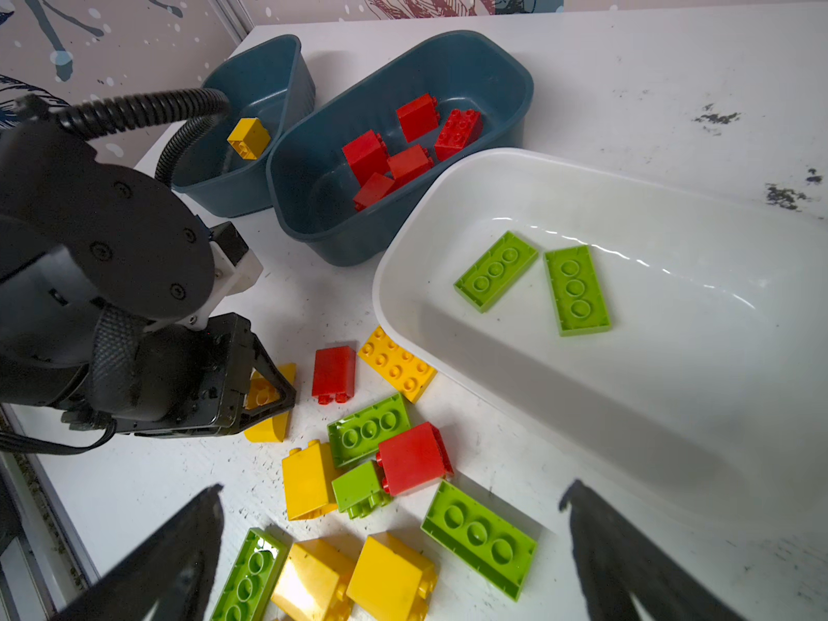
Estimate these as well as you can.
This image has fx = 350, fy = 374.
- Which 3D move takes the yellow lego at (396, 365) to the red plastic brick at (414, 460), stated as camera left/right, up/down and forward/back distances? Answer in cm.
- 1.1 cm to the right, then 4.8 cm down, then 5.5 cm back
- If someone slid the green lego at (489, 544) over to the yellow lego at (396, 365), would it travel up or down in the frame?
- up
- Is the red plastic brick at (414, 460) over 7.5 cm wide?
- no
